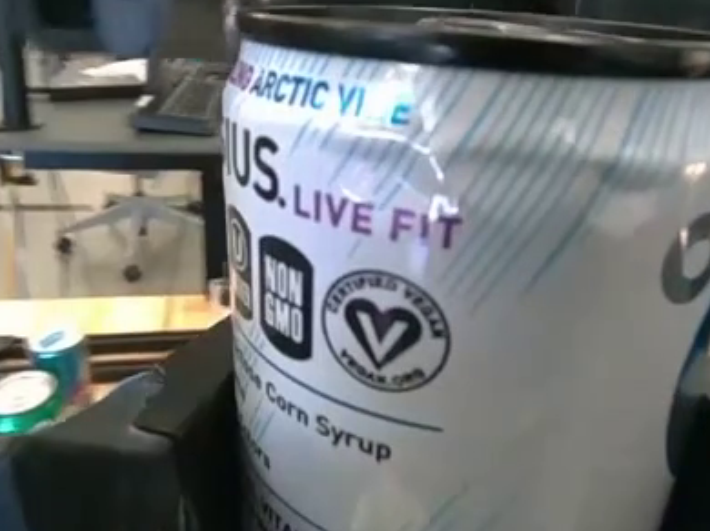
Q: Would a rightward swipe starting at the green can at (26,402), as seen by the camera, head toward the silver can at (494,166)?
A: Yes.
Q: If the silver can at (494,166) is nudged a bit to the right in the camera view, does the horizontal gap between it and the green can at (26,402) shrink?
A: No.
Q: A robot ignoring depth compares the image sizes of the silver can at (494,166) and the green can at (26,402). Would it overestimate or underestimate the true size of the silver can at (494,166) relative to the green can at (26,402)?
A: Overestimate.
